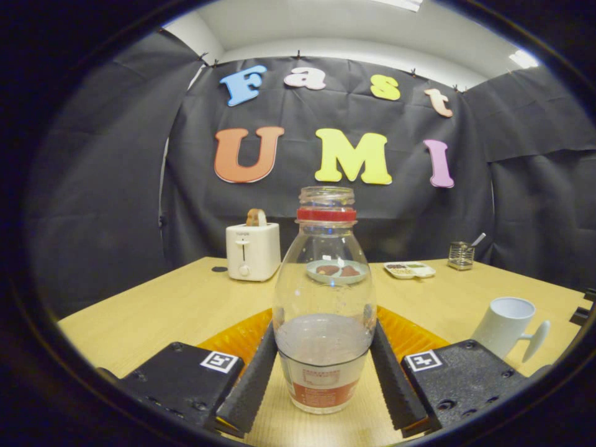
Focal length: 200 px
distance from the bottle at pixel (x=323, y=298) to the white toaster at pixel (x=252, y=251) is roughly 0.46 metres
The camera sees the bottle at pixel (x=323, y=298) at a depth of 0.09 metres.
The distance from the camera to the white toaster at pixel (x=252, y=251) is 0.52 metres.
The camera depth at the small dish at pixel (x=409, y=269) is 0.57 metres.
